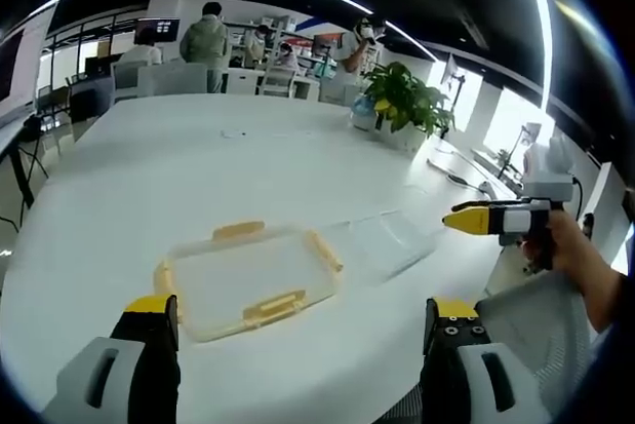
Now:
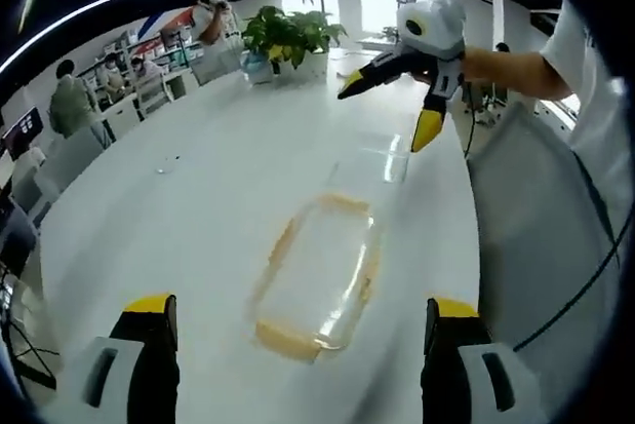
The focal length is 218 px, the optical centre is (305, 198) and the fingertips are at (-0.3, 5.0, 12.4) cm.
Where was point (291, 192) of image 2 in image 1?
[292, 213]
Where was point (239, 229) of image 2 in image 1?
[229, 206]
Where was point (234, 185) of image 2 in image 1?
[260, 179]
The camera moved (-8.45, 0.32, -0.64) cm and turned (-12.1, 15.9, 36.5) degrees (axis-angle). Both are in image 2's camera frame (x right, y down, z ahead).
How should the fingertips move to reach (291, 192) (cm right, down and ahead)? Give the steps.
Match in image 1: (292, 213)
Lens distortion: small
Without the rotation = (292, 213) rotated by (12.1, -15.9, -36.5) degrees = (230, 194)
Parallax in x = 230 − 291 = -61 px
Pixels from centre = 230 − 305 = -75 px
Depth = (focal length × move right − pixels from centre × move ahead) ÷ parallax = (218 × (-8.45) − (-75) × (-0.64)) ÷ (-61) = (-1842.1 − 48) ÷ (-61) = -1890.1 ÷ (-61) = 31.0 cm
Right of the camera = (x − centre x) × depth ÷ focal length = (291 − 305) × 31.0 ÷ 218 = -2.0 cm
Down from the camera = (y − centre y) × depth ÷ focal length = (192 − 198) × 31.0 ÷ 218 = -0.9 cm
Offset = (right, down, depth) − fingertips = (-2.0, -0.9, 31.0) − (-0.3, 5.0, 12.4) = (-1.7, -5.9, 18.6) cm
Between the fingers? no
